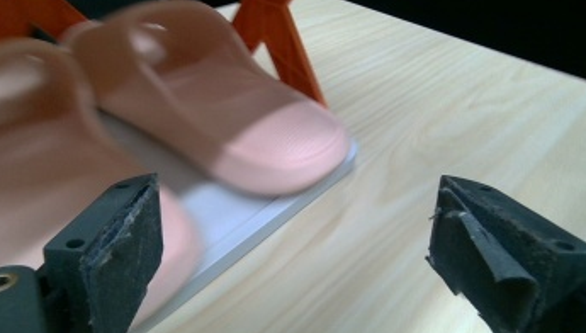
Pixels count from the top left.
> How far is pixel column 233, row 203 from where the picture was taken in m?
0.224 metres
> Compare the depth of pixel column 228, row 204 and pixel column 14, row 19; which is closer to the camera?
Pixel column 228, row 204
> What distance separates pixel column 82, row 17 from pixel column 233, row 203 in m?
0.225 metres
